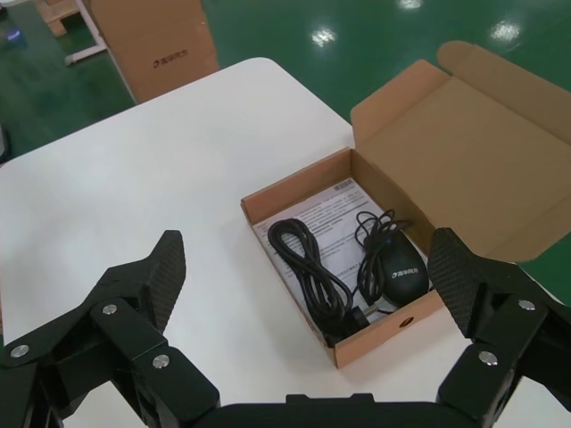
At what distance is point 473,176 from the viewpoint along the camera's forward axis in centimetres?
46.0

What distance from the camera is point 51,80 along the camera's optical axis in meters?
2.436

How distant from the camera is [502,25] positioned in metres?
1.954

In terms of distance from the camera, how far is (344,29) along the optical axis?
2186 mm

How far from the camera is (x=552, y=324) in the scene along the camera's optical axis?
0.098m

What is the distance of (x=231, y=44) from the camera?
2.318 m

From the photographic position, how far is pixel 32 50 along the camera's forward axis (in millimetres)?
2754

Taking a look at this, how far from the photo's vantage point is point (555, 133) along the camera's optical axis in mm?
437

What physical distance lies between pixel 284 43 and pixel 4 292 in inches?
80.05

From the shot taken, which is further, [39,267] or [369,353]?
[39,267]

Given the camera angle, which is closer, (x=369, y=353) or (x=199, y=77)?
(x=369, y=353)

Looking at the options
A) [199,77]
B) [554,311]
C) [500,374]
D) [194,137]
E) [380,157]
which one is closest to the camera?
[500,374]

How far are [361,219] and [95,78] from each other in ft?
7.764

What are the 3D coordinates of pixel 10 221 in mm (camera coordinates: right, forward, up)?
(-447, 626, -12)

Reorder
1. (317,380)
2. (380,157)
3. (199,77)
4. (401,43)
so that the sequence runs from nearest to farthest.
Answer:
(317,380), (380,157), (199,77), (401,43)

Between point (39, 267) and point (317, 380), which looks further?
point (39, 267)

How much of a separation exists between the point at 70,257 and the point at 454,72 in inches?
23.76

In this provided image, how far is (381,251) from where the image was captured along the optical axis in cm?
45.9

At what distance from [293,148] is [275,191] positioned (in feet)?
0.448

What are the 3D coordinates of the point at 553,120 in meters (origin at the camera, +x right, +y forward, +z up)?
(0.303, 0.438, 0.105)

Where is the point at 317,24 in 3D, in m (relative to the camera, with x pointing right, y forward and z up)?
(0.184, 2.273, 1.106)

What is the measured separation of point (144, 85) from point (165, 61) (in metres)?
0.092

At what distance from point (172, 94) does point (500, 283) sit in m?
0.776
